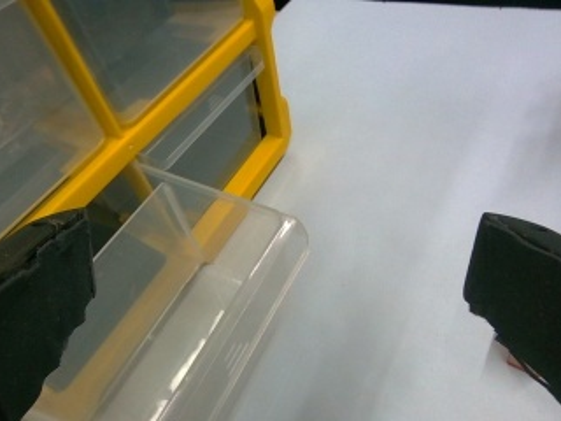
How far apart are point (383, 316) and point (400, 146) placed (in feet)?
0.49

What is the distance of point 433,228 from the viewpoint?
267 millimetres

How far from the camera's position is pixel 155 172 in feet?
0.62

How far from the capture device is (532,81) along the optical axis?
345mm

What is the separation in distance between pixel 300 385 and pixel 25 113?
0.19m

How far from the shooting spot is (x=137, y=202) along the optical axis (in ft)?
0.66

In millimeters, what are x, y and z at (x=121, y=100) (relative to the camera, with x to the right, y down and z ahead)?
(-76, -53, 176)

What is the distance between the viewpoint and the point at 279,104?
0.951 ft

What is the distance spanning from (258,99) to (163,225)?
0.13 metres

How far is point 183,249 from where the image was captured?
0.788ft

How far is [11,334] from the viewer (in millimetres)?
57

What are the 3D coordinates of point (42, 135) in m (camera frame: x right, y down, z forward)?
(-0.098, -0.031, 0.148)

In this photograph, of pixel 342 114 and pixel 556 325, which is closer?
pixel 556 325

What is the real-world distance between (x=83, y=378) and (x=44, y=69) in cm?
16.2

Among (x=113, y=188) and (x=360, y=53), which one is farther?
(x=360, y=53)

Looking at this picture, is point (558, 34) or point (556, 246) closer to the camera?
point (556, 246)

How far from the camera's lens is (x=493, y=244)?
84mm
